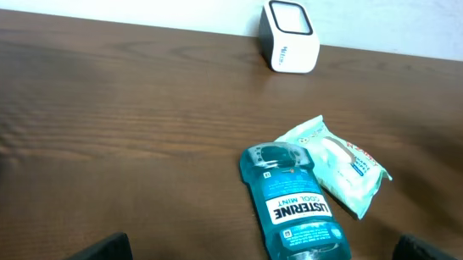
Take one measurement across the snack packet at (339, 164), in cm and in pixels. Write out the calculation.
Real size ≈ 12.3 cm
Edges: (297, 126), (373, 195)
Size in pixels = sqrt((373 - 297)^2 + (195 - 126)^2) = 103 px
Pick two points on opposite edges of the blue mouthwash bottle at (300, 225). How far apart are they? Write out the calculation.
Real size ≈ 6.2 cm
Edges: (264, 239), (332, 213)
Size in pixels = sqrt((332 - 264)^2 + (239 - 213)^2) = 73 px
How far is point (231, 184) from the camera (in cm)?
28.6
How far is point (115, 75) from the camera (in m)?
0.380
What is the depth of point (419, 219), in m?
0.306
